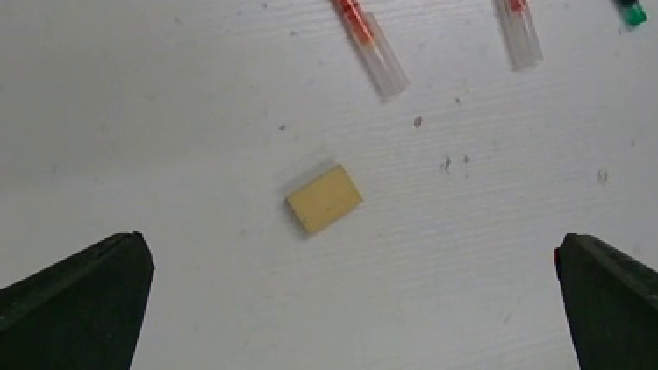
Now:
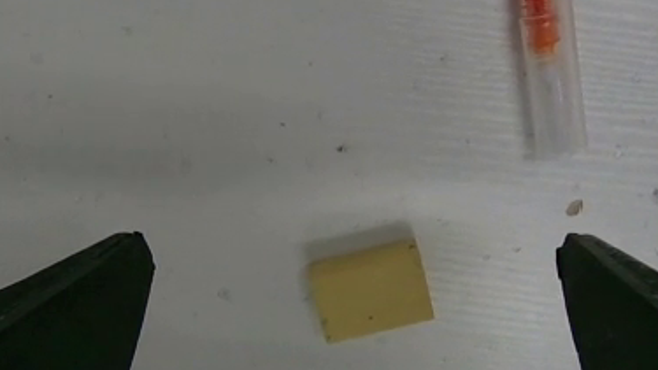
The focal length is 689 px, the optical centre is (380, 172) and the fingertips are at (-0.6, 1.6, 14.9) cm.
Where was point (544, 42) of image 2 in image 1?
[367, 38]
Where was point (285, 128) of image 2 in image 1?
[248, 126]
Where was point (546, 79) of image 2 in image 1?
[375, 57]
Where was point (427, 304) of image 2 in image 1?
[358, 196]
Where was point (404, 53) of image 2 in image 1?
[299, 67]
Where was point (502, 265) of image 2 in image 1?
[390, 164]
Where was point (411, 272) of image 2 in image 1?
[345, 182]
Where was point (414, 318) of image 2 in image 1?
[354, 205]
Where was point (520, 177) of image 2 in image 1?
[382, 114]
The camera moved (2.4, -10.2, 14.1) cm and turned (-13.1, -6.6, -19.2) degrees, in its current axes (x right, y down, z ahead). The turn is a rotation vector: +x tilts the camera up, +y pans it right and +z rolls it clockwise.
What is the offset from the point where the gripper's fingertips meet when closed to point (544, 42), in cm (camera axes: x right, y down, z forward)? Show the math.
Same point in image 1: (367, 38)
Lens distortion: small
With the camera's turn undone = (367, 38) rotated by (13.1, 6.6, 19.2) degrees = (524, -118)
Disparity in y = -118 - 42 = -160 px
Pixels from centre = -118 - 172 = -290 px
Depth = (focal length × move down - pixels from centre × move ahead) / disparity = (689 × (-10.2) - (-290) × 14.1) / (-160) = (-7027.8 - (-4089)) / (-160) = -2938.8 / (-160) = 18.4 cm
Right of the camera = (x - centre x) × depth / focal length = (544 - 380) × 18.4 / 689 = 4.4 cm
Down from the camera = (y - centre y) × depth / focal length = (42 - 172) × 18.4 / 689 = -3.5 cm
Offset = (right, down, depth) - fingertips = (4.4, -3.5, 18.4) - (-0.6, 1.6, 14.9) = (5.0, -5.1, 3.5) cm
Between the fingers? no
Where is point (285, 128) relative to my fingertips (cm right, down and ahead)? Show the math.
Same point in image 1: (248, 126)
Lens distortion: small
With the camera's turn undone = (248, 126) rotated by (13.1, 6.6, 19.2) degrees = (373, -63)
Disparity in y = -63 - 128 = -191 px
Pixels from centre = -63 - 172 = -235 px
Depth = (focal length × move down - pixels from centre × move ahead) / disparity = (689 × (-10.2) - (-235) × 14.1) / (-191) = (-7027.8 - (-3313.5)) / (-191) = -3714.3 / (-191) = 19.4 cm
Right of the camera = (x - centre x) × depth / focal length = (285 - 380) × 19.4 / 689 = -2.7 cm
Down from the camera = (y - centre y) × depth / focal length = (128 - 172) × 19.4 / 689 = -1.2 cm
Offset = (right, down, depth) - fingertips = (-2.7, -1.2, 19.4) - (-0.6, 1.6, 14.9) = (-2.1, -2.8, 4.5) cm
Between the fingers? no
